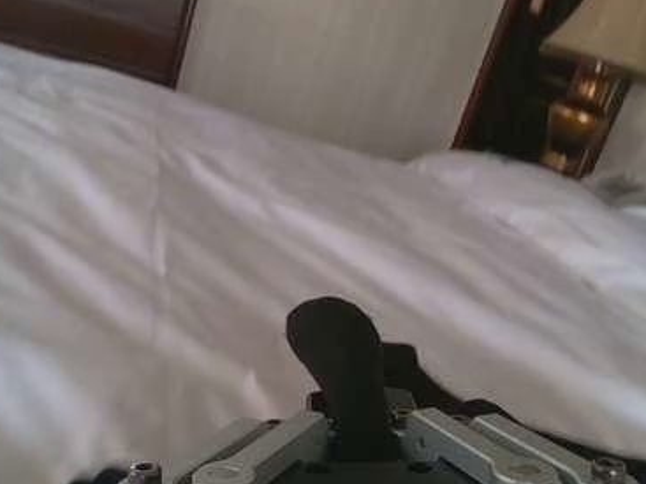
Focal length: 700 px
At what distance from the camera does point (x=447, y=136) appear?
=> 3.80 meters.
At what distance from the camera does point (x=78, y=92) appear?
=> 1.18 meters.
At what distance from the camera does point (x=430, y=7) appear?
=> 3.53 meters.
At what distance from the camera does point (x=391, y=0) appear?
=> 3.47 meters.
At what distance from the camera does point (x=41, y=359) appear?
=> 0.42 meters.
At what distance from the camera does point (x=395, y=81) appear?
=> 3.62 meters.
